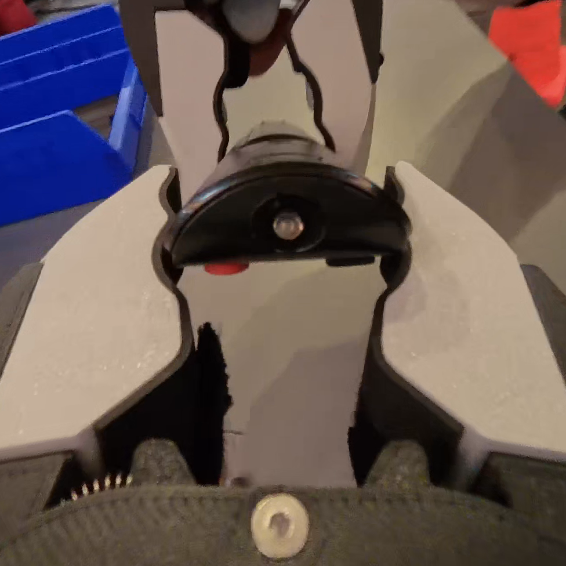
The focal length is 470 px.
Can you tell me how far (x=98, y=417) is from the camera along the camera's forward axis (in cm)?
6.7

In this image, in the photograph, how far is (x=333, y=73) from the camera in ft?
0.58

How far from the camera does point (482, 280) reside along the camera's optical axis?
0.09 m

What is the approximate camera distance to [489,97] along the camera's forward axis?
1.238 feet

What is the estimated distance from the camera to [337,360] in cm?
28.9

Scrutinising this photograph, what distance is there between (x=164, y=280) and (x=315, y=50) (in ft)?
0.43

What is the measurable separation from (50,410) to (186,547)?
2.9 cm

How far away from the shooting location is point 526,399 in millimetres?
69

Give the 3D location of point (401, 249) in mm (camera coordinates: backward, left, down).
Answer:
(-88, -22, -7)

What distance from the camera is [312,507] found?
56 millimetres

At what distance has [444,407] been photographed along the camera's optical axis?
69 millimetres

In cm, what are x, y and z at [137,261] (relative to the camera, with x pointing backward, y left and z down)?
(-9.0, 2.8, -0.5)

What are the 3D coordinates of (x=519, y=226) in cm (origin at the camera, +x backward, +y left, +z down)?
(-30.5, -15.5, -4.0)

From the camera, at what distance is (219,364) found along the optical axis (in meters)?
0.31
